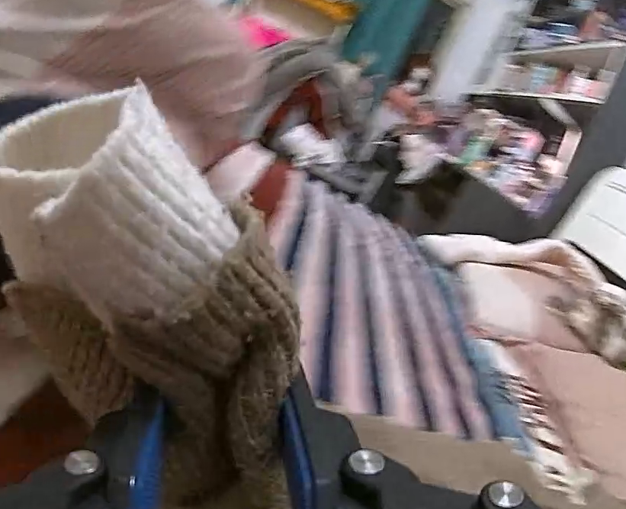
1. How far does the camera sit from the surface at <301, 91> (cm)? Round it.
196 centimetres
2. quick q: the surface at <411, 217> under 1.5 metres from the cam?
no
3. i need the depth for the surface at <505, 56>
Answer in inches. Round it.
101 inches
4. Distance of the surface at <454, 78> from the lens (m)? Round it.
3.02 metres
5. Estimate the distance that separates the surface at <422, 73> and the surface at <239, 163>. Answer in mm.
2434 millimetres
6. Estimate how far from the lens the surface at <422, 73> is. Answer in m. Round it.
3.01 metres
